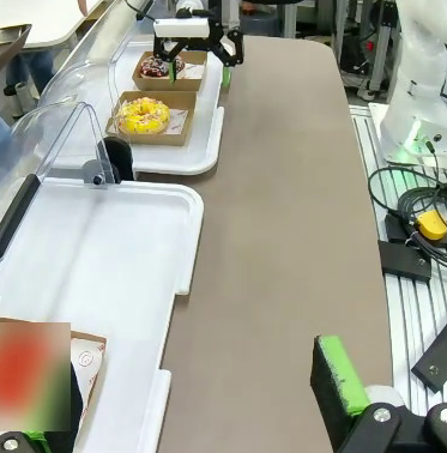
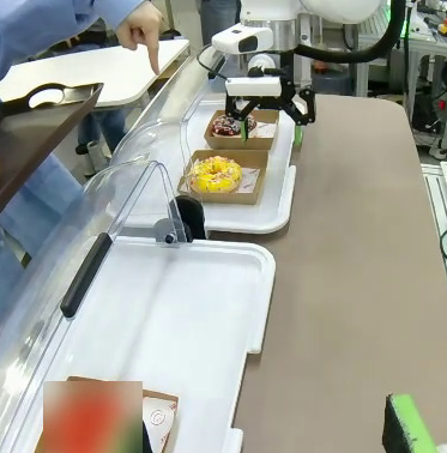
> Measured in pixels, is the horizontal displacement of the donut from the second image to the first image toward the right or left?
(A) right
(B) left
B
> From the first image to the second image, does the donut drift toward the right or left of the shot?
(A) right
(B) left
A
